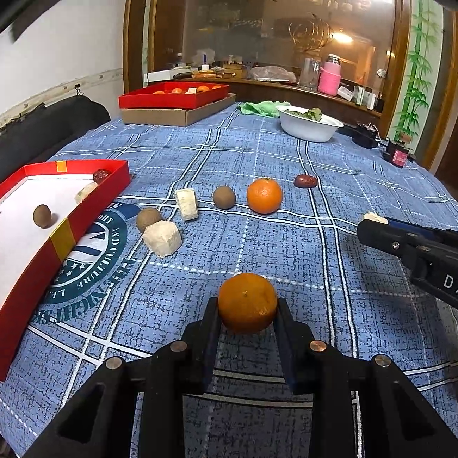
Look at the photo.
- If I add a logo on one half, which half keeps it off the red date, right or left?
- Left.
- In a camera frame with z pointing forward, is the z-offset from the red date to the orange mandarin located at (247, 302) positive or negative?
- Negative.
